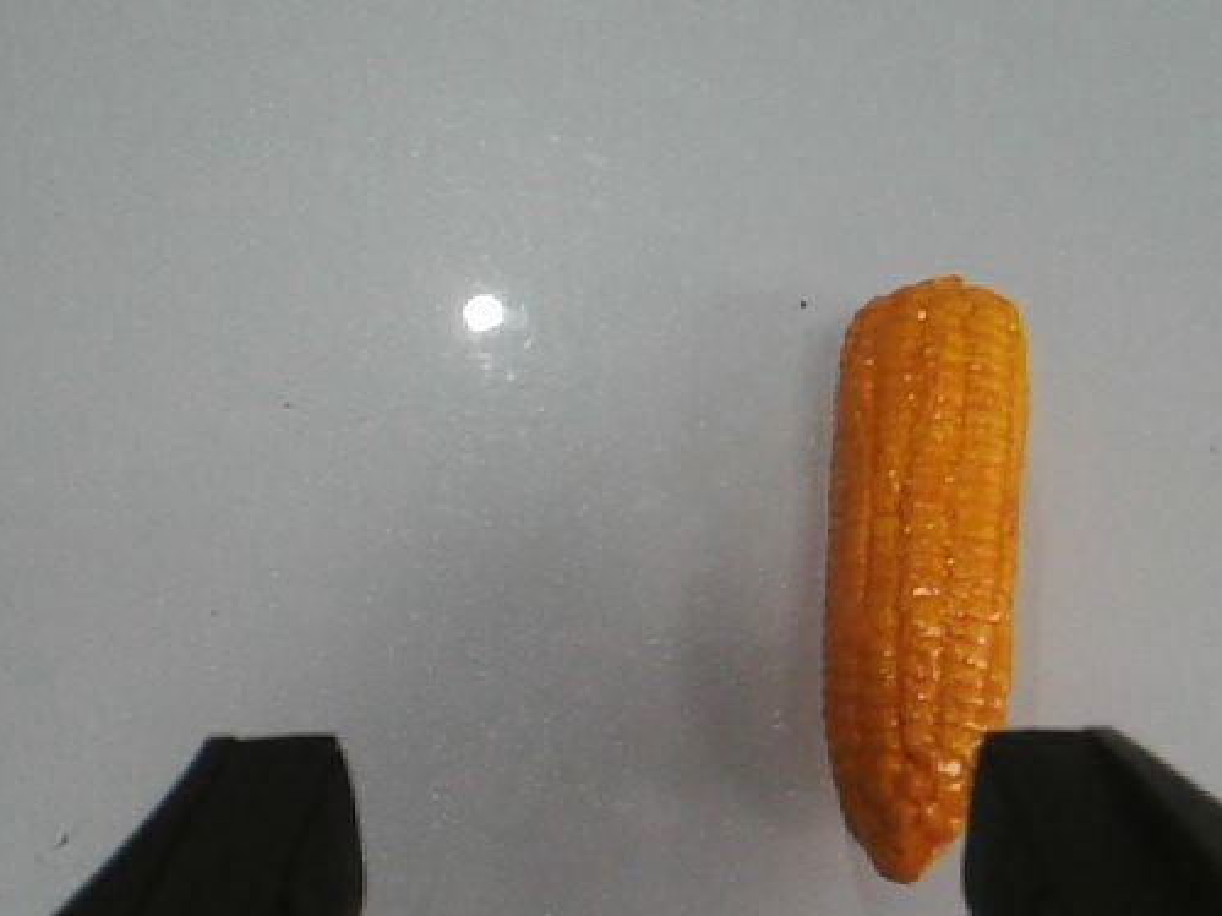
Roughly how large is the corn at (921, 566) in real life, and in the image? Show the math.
True size ≈ 13.4 cm
Endpoints: (902, 880), (939, 279)
Size in the image = √((939 - 902)² + (880 - 279)²) = 602 px
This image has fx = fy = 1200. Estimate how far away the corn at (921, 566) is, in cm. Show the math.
Depth = focal length · true size / size in the image = 1200 · 13.4 / 602 = 26.7 cm
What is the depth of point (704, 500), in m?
0.305
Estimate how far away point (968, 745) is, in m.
0.241
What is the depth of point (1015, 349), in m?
0.273
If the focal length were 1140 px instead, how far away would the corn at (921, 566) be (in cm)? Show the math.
Depth = focal length · true size / size in the image = 1140 · 13.4 / 602 = 25.4 cm
